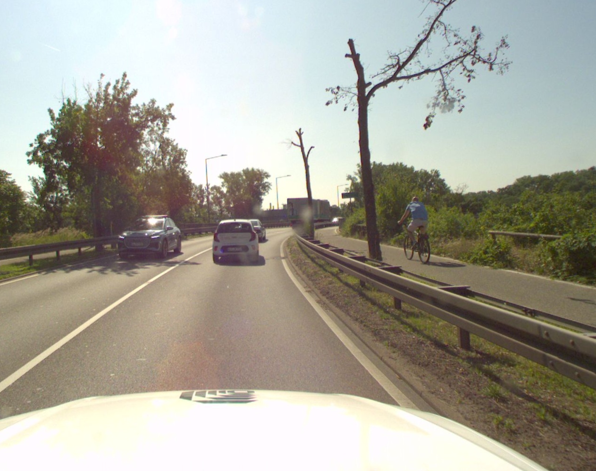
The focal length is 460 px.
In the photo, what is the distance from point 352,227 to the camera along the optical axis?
25870mm

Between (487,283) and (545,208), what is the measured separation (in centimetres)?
450

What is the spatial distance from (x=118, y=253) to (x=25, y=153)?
6076 mm

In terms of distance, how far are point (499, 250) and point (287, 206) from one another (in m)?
43.1

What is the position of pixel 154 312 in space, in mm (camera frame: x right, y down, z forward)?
(-2443, 1284, 7402)

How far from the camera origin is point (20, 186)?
2579 centimetres

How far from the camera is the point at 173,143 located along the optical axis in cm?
3939

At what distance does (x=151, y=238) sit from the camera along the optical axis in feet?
56.9

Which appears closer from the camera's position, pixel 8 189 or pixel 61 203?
pixel 8 189

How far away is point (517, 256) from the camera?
11349mm

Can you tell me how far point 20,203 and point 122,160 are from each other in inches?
371

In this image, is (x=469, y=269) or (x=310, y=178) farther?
(x=310, y=178)

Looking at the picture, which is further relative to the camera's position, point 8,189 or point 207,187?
point 207,187

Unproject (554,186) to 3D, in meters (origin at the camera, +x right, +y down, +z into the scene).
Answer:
(6.46, -1.29, 13.45)

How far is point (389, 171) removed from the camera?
808 inches

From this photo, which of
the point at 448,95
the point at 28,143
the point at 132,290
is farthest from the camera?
the point at 28,143

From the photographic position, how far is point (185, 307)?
7.66 meters

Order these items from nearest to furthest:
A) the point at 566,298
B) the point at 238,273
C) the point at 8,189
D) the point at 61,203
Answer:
the point at 566,298, the point at 238,273, the point at 8,189, the point at 61,203

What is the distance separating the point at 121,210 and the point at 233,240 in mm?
20131

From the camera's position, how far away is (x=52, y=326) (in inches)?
234

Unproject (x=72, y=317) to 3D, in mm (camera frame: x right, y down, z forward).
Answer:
(-3518, 1269, 6618)

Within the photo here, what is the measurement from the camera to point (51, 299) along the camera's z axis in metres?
8.09

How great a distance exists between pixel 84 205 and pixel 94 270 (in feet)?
82.0
